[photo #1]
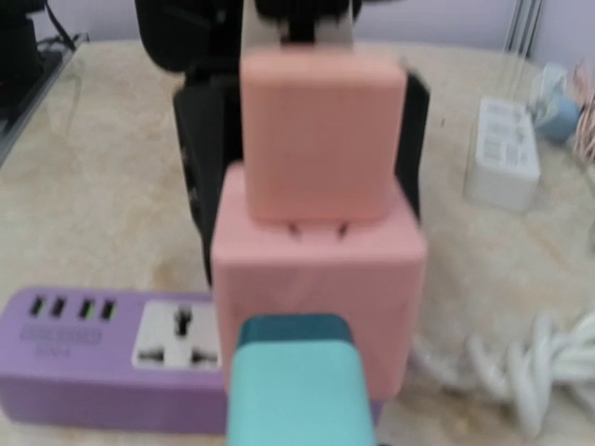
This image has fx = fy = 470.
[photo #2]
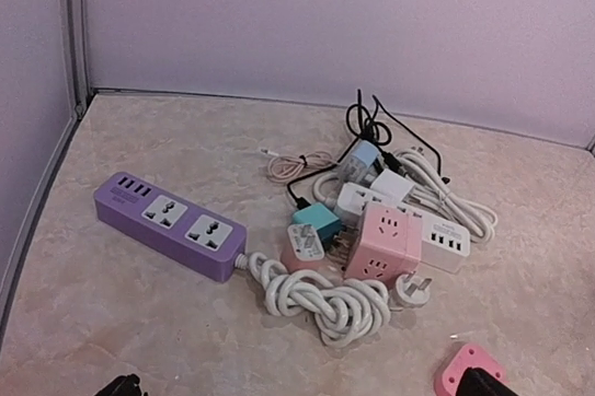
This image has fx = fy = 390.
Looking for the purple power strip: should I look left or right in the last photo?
left
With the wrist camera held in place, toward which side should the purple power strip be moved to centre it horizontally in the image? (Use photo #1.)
right
